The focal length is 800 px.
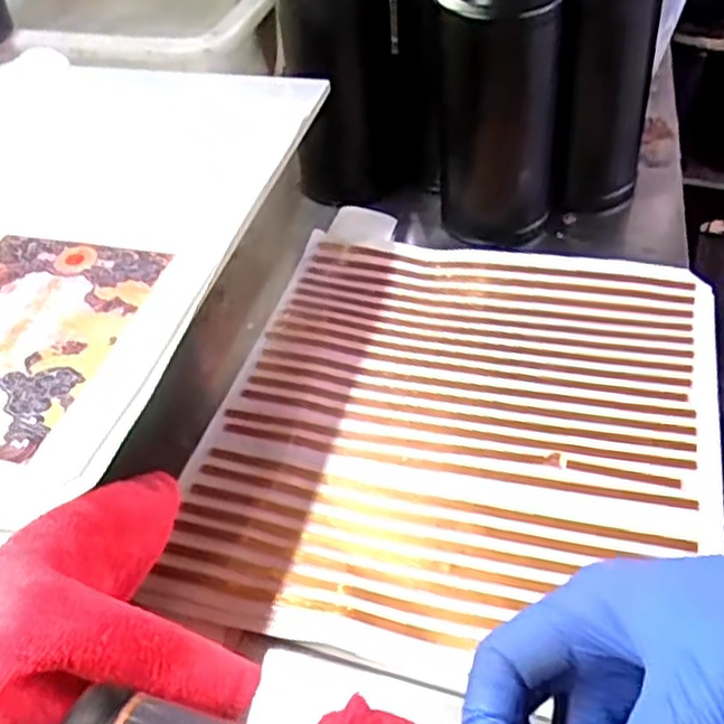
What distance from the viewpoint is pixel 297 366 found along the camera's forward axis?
50.3cm

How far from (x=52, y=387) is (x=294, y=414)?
17.5cm

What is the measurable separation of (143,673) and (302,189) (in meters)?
0.483

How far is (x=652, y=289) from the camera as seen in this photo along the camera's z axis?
52.2cm

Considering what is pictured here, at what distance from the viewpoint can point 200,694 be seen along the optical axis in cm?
26.4

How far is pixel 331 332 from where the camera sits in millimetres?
530

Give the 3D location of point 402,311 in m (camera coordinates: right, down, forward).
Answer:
(0.027, -0.034, 0.543)

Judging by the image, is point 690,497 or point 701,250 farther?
point 701,250

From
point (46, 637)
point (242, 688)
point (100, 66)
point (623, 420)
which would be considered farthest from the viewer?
point (100, 66)

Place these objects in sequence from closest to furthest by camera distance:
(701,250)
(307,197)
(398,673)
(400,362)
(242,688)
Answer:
(242,688)
(398,673)
(400,362)
(307,197)
(701,250)

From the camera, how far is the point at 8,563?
0.241m

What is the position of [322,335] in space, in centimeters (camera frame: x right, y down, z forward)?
(-2.6, -1.8, 52.9)

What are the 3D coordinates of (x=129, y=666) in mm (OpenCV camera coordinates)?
(-72, 94, 245)

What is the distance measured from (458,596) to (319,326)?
0.721 feet

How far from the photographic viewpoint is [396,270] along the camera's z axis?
1.881 ft

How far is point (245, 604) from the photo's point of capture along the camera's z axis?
0.381 m

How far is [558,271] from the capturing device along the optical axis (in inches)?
21.28

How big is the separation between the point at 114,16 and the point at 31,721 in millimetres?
957

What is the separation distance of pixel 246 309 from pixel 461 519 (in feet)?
0.799

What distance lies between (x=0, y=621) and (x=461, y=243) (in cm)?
43.0

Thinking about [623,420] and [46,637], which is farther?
[623,420]

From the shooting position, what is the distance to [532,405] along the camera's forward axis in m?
0.465

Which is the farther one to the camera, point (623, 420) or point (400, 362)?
point (400, 362)
